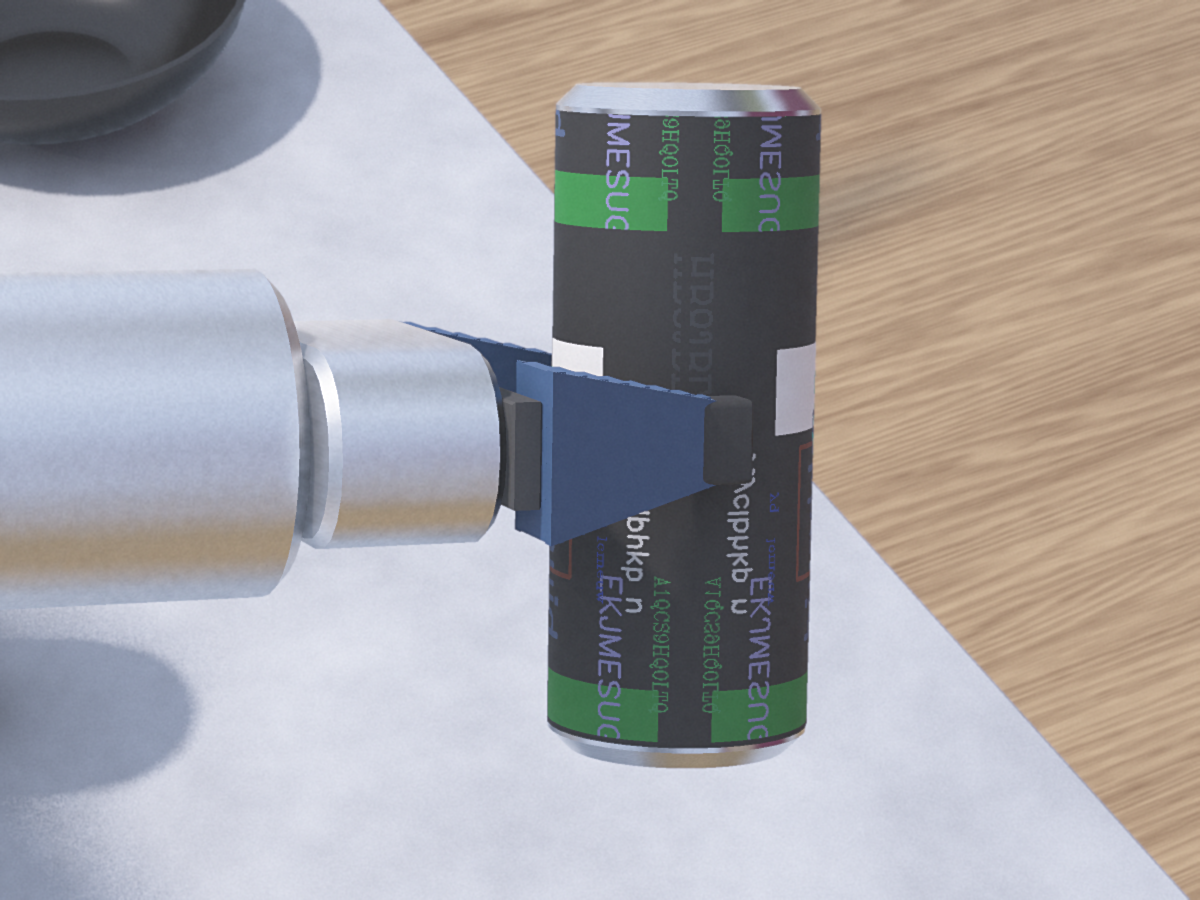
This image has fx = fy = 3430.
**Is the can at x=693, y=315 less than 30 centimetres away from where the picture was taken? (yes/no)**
No.

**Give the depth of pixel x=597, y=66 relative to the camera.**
The depth is 278 centimetres.

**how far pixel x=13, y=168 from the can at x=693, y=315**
About 66 centimetres apart.

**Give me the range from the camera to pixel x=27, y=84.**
Roughly 132 centimetres.

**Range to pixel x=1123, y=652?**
Close to 226 centimetres.

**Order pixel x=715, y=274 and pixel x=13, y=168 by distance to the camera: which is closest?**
Pixel x=715, y=274, it seems.

